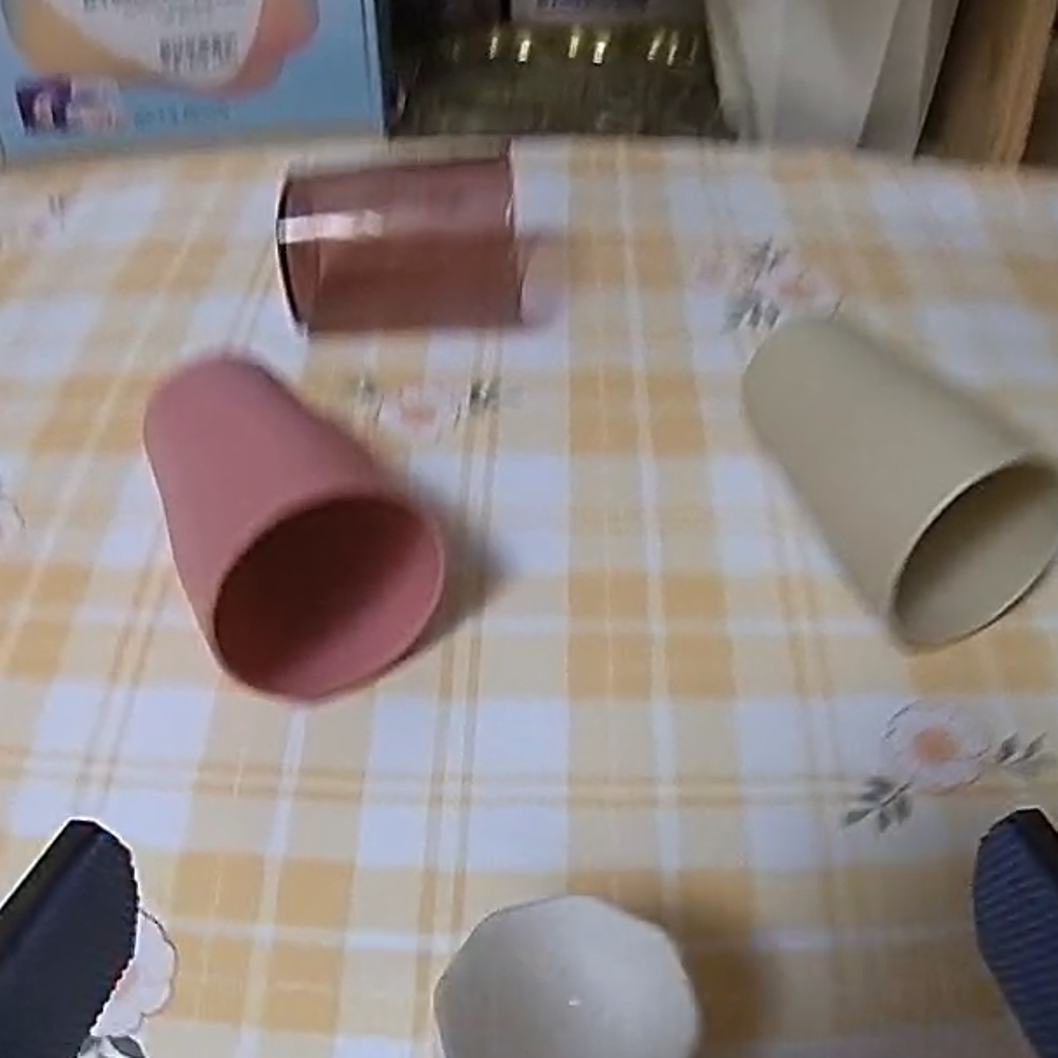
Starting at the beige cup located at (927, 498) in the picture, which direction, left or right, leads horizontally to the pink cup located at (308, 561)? left
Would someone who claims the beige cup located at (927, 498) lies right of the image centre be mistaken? no
